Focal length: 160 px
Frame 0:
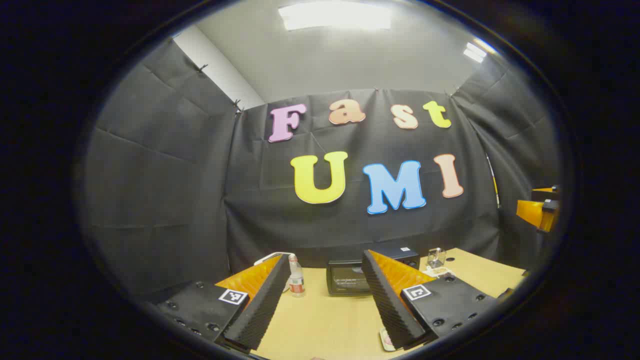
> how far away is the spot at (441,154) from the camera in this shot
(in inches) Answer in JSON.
{"estimate_in": 34.2}
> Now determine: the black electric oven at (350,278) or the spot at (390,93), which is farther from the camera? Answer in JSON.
{"estimate": "spot at (390,93)"}
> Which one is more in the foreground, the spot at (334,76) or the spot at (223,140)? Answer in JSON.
{"estimate": "spot at (223,140)"}
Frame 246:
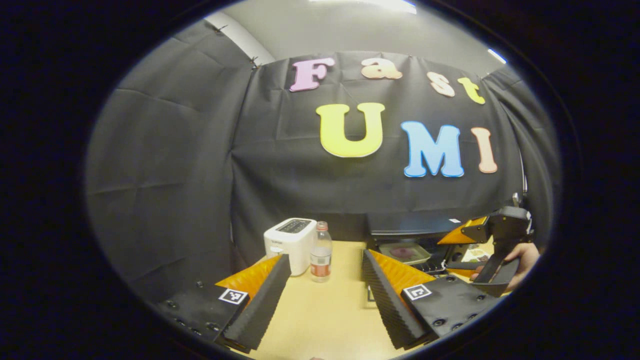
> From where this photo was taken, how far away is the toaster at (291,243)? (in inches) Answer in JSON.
{"estimate_in": 17.1}
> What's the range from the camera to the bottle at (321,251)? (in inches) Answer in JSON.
{"estimate_in": 16.2}
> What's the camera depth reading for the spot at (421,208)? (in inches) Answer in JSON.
{"estimate_in": 25.9}
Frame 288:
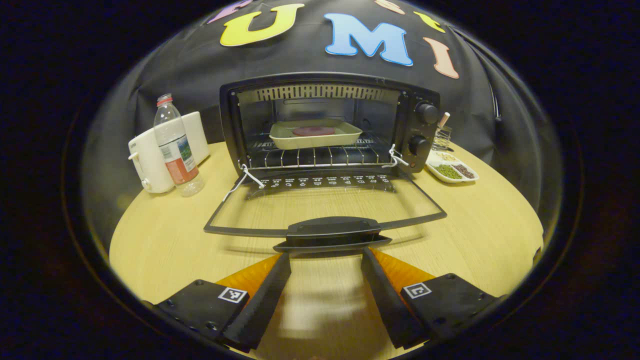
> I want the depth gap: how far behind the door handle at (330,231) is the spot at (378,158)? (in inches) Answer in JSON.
{"estimate_in": 4.2}
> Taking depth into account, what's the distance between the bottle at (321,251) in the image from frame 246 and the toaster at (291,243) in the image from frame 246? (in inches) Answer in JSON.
{"estimate_in": 3.6}
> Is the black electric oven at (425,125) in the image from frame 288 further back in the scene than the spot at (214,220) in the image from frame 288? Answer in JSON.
{"estimate": true}
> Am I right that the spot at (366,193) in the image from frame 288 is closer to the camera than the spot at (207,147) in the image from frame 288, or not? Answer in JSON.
{"estimate": true}
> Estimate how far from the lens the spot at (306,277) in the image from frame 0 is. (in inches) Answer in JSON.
{"estimate_in": 28.0}
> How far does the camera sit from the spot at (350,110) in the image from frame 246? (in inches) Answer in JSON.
{"estimate_in": 30.1}
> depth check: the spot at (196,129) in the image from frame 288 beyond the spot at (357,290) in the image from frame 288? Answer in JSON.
{"estimate": true}
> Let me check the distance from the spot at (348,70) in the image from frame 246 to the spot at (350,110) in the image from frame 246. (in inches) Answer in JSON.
{"estimate_in": 16.1}
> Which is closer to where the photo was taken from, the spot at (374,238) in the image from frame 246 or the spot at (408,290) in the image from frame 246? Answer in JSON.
{"estimate": "spot at (408,290) in the image from frame 246"}
